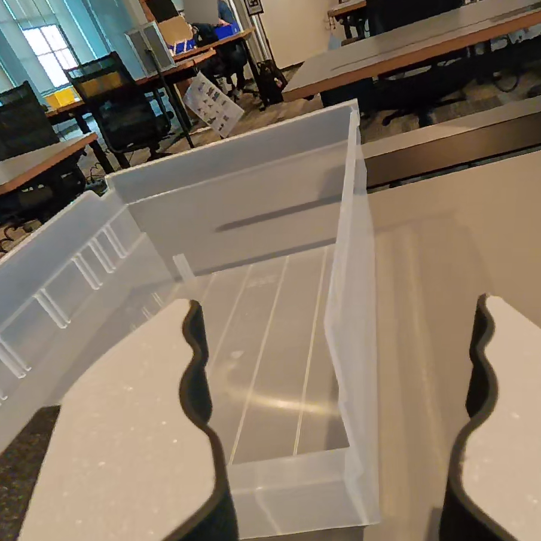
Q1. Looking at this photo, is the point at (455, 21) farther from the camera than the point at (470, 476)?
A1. yes

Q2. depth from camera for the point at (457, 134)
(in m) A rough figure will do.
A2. 0.55

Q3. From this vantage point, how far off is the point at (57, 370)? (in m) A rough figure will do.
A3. 0.31

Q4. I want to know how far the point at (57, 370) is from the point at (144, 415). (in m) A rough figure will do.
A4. 0.25

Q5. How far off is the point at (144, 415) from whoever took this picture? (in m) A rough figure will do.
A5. 0.09

